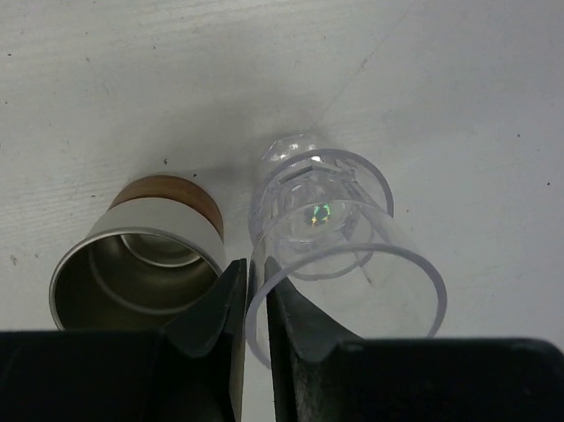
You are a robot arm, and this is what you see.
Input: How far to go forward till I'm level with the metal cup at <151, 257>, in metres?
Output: 0.056m.
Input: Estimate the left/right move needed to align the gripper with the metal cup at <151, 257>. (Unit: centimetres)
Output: Left by 6.7cm.
